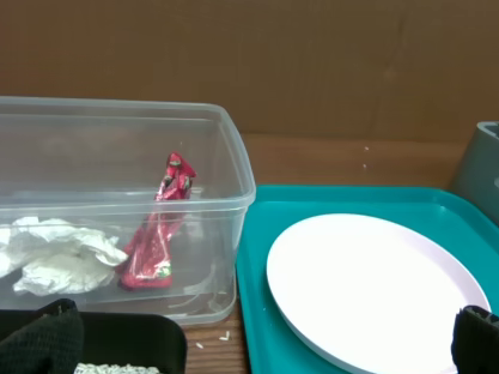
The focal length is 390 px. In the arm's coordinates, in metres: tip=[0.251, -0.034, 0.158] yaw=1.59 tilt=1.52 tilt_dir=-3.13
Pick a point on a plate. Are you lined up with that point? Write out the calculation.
Plate: pixel (372, 289)
Spot straight below the gripper: below the picture
Offset right in the picture ≈ 0.114 m
Offset up in the picture ≈ 0.183 m
Picture right, in the arm's axes = (cos(yaw), sin(yaw)) = (cos(1.59), sin(1.59)) = (-0.019, 1.000)
Picture up, in the arm's axes = (-sin(yaw), cos(yaw)) = (-1.000, -0.019)
Move = offset right × picture right + offset up × picture up = 0.114 × (-0.019, 1.000) + 0.183 × (-1.000, -0.019) = (-0.185, 0.111) m
New position = tip + move = (0.251, -0.034) + (-0.185, 0.111) = (0.066, 0.077) m
Length of the move = √((-0.185)² + 0.111²) = 0.216 m
Lined up (within 0.02 m)? 0.216 ≥ 0.02, so no
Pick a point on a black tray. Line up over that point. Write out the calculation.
Black tray: pixel (139, 339)
Spot straight below the gripper: below the picture
Offset right in the picture ≈ -0.063 m
Offset up in the picture ≈ 0.099 m
Picture right, in the arm's axes = (cos(yaw), sin(yaw)) = (cos(1.59), sin(1.59)) = (-0.019, 1.000)
Picture up, in the arm's axes = (-sin(yaw), cos(yaw)) = (-1.000, -0.019)
Move = offset right × picture right + offset up × picture up = -0.063 × (-0.019, 1.000) + 0.099 × (-1.000, -0.019) = (-0.098, -0.065) m
New position = tip + move = (0.251, -0.034) + (-0.098, -0.065) = (0.153, -0.099) m
Length of the move = √((-0.098)² + (-0.065)²) = 0.118 m
Lined up to begin with (within 0.02 m)? 0.118 ≥ 0.02, so no
